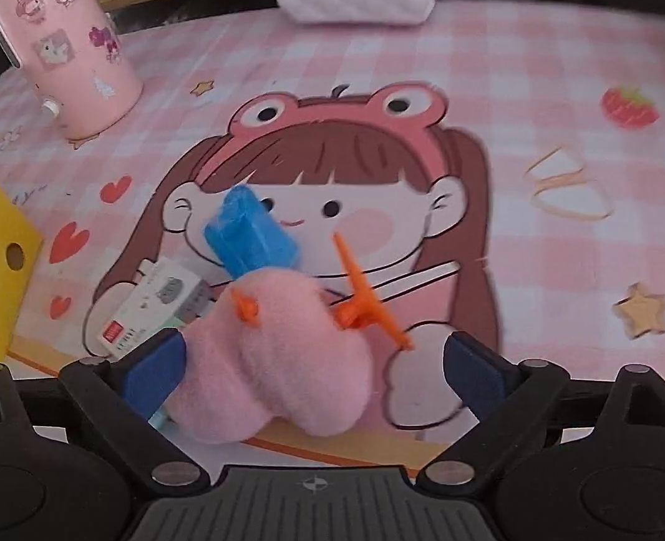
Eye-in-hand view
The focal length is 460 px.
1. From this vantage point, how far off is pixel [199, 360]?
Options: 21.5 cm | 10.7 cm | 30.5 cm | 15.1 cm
15.1 cm
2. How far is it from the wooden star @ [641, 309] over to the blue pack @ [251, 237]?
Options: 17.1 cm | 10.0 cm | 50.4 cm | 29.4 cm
17.1 cm
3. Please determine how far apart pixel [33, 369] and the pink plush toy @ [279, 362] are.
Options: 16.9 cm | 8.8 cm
16.9 cm
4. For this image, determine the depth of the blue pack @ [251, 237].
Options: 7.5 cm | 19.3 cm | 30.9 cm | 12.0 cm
19.3 cm
